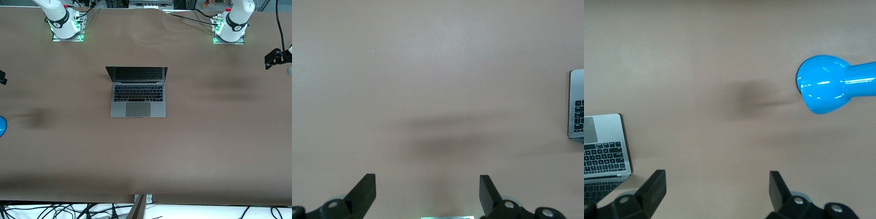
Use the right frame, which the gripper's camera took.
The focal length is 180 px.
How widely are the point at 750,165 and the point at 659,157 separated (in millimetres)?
308

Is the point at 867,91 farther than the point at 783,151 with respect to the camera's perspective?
No

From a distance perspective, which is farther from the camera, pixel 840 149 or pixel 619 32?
pixel 840 149

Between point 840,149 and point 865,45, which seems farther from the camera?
point 840,149

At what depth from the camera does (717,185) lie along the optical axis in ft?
2.00

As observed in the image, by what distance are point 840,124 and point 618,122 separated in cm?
72.6

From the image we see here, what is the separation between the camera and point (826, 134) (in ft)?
1.94

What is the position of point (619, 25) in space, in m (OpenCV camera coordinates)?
(-0.330, -0.252, 0.518)

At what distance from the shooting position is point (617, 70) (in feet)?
1.77

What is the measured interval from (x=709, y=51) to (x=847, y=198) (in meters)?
0.70

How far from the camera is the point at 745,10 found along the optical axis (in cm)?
52.2

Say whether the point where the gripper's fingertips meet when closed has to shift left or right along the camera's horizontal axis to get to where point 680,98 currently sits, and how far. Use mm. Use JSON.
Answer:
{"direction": "left", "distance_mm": 148}

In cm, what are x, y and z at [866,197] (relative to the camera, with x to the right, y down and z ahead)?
(48.8, 31.7, 63.4)

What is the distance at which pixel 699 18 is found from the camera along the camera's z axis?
20.55 inches

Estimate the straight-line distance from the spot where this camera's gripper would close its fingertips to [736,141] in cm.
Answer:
42.6

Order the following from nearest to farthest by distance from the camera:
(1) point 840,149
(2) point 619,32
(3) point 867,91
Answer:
1. (3) point 867,91
2. (2) point 619,32
3. (1) point 840,149

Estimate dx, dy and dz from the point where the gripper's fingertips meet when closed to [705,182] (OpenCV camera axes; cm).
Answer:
(-7.7, 19.1, 44.4)

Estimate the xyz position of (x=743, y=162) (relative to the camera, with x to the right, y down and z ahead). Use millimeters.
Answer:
(42, 177, 600)

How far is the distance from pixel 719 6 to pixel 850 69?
1.334ft

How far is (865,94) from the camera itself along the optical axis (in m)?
0.28

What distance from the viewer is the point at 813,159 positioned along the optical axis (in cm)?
60.5

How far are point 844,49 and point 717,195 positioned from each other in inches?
25.26

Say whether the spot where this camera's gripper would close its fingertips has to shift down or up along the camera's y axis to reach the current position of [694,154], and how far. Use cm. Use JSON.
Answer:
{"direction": "down", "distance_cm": 9.0}

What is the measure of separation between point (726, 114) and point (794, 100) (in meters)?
0.23

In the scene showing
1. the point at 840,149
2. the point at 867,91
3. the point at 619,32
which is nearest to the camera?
the point at 867,91

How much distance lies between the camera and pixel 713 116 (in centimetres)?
57.1

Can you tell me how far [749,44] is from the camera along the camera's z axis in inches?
21.18
